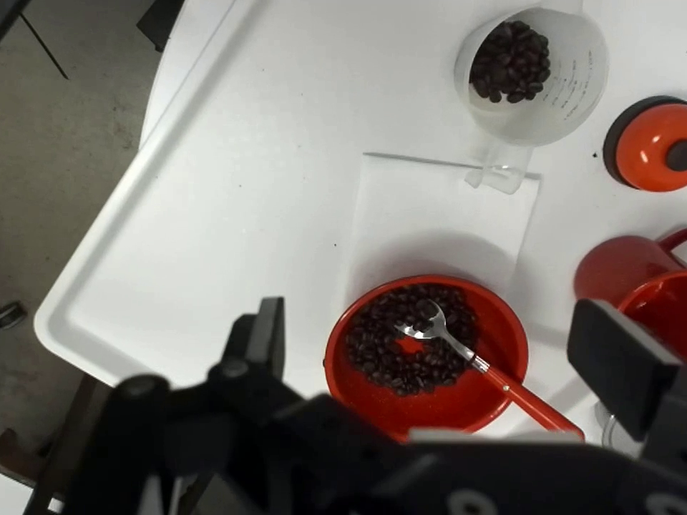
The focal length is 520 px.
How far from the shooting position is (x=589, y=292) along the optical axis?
44.0cm

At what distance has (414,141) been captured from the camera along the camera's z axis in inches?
16.64

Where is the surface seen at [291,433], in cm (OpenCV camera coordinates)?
(-0.9, 3.0, 9.0)

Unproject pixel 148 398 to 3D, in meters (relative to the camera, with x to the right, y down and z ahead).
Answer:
(-0.039, 0.028, 0.103)

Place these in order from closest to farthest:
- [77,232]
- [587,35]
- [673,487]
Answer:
[673,487] < [587,35] < [77,232]

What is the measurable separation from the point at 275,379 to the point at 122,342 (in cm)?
44.9

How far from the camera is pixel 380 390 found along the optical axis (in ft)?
1.615

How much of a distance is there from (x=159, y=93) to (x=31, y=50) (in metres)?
1.075

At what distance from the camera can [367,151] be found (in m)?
0.426

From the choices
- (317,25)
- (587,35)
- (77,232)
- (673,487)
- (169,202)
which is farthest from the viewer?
(77,232)

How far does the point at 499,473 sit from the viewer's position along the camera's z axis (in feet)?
0.295

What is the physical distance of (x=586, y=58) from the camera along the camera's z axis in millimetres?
341

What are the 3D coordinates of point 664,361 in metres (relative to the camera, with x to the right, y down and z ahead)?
(0.074, 0.024, 0.123)

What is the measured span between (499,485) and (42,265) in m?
1.687

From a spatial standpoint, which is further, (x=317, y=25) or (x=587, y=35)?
(x=317, y=25)

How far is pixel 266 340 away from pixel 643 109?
382 millimetres

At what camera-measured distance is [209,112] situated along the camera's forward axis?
41.6cm

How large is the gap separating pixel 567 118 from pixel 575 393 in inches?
10.95

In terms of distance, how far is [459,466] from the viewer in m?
0.089

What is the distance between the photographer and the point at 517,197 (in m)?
0.438

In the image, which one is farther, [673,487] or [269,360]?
[269,360]

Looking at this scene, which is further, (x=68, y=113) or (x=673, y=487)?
(x=68, y=113)

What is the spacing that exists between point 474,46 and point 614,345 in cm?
26.3
